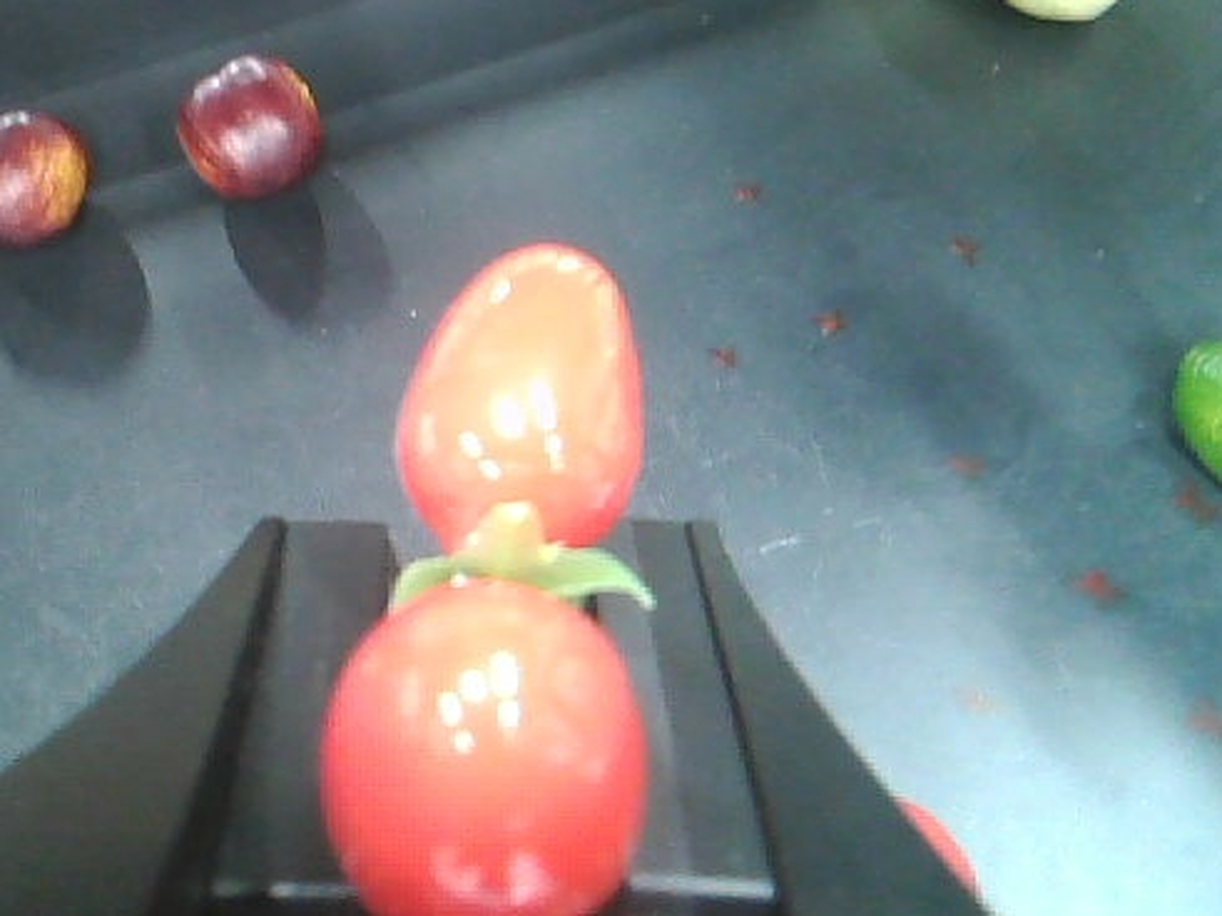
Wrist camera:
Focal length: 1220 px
The red fruit @ <250, 125> measures 6.1 cm across.
The distance from the camera to the red fruit @ <250, 125> is 53.1 cm.
